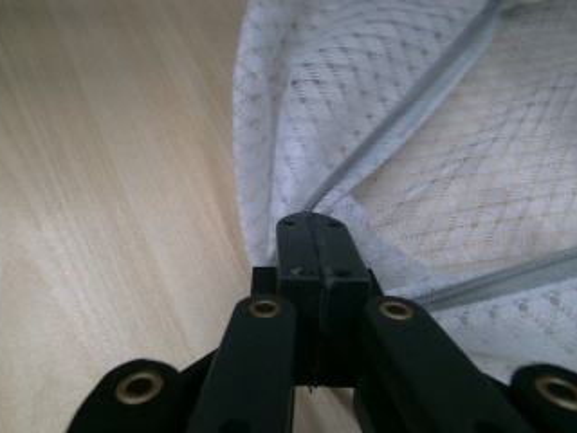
(1) Find a grey zip. Give the pixel, then the depth in cm. If it isn't there, say 'None'.
Solution: column 399, row 136, 12.5 cm
(2) Depth estimate for point column 529, row 51, please.
Solution: 15.5 cm
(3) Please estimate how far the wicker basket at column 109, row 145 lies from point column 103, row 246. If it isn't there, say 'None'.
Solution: None
